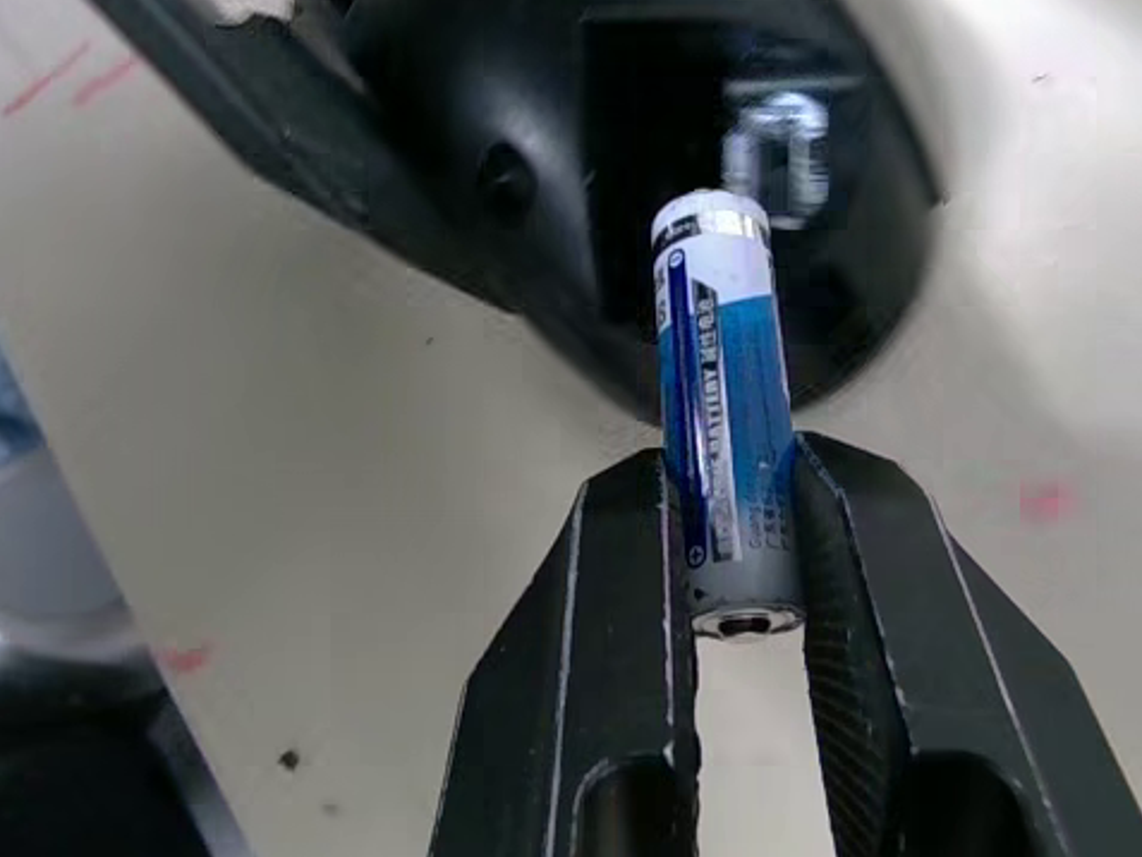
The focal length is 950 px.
the battery near (721, 398) camera distance: 9.6 cm.
width across the battery near (721, 398): 1.3 cm.
